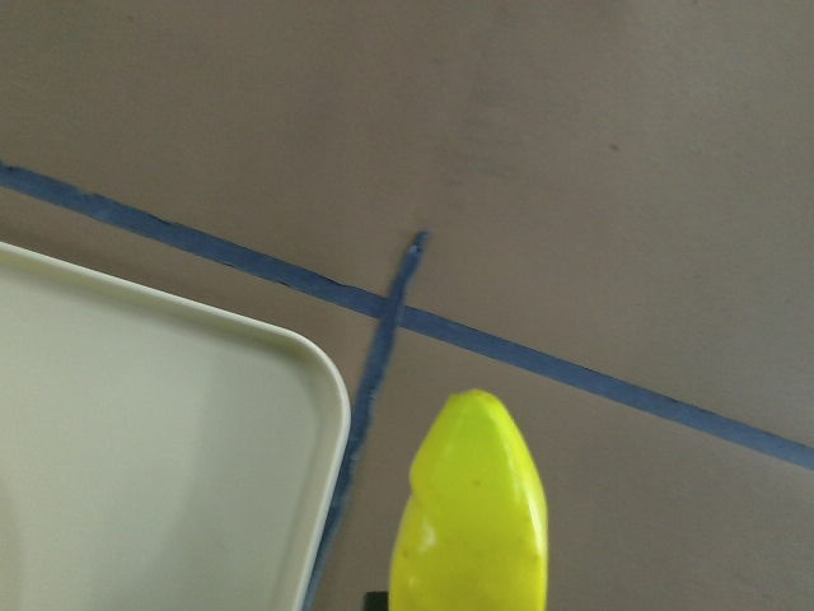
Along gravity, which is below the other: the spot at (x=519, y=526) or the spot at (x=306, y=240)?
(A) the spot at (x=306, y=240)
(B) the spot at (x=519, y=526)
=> A
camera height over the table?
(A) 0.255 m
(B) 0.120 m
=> A
